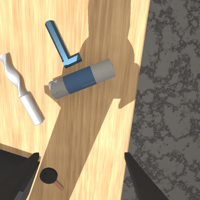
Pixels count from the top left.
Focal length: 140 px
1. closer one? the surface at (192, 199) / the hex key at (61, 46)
hex key at (61, 46)
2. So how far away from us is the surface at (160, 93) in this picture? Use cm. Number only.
102.4
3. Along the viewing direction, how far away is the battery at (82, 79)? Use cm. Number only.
14.0
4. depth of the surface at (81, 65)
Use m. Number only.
0.157
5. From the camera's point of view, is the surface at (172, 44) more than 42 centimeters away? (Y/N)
Y
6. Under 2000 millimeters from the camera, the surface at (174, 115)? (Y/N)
Y
